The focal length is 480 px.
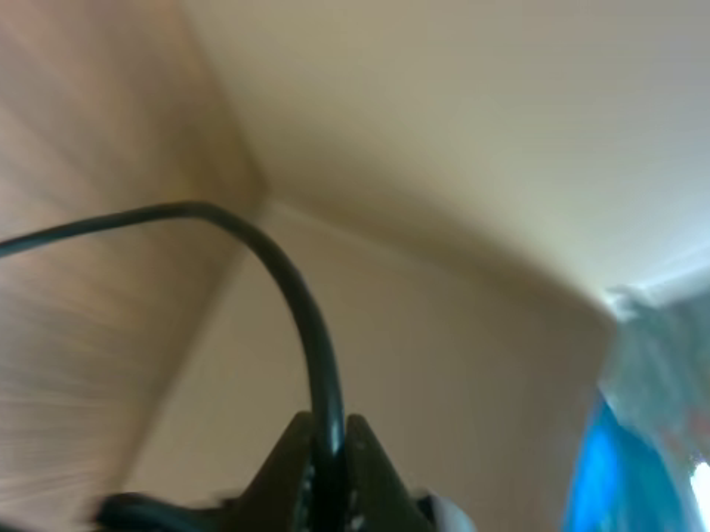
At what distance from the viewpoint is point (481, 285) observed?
1.012 metres

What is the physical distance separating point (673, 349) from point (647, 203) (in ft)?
6.965

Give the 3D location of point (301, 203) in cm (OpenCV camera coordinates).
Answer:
(-11.6, -13.4, 102.3)

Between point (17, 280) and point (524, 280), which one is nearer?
point (17, 280)

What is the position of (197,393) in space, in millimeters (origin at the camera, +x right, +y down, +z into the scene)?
(-320, 259, 958)

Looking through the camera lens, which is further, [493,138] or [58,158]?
[493,138]

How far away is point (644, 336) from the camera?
2357 millimetres

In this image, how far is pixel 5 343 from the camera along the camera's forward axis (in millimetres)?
508

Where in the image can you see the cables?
(303, 318)

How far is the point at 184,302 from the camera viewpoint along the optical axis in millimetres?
862

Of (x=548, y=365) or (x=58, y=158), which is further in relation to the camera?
(x=548, y=365)

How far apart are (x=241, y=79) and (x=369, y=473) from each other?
27.44 inches

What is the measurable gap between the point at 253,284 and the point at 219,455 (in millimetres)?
348

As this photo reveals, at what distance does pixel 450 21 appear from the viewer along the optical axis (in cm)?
44.7

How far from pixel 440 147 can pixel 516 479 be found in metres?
0.641

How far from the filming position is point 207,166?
29.88 inches

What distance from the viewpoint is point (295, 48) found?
571mm

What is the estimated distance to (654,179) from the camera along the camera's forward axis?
556mm
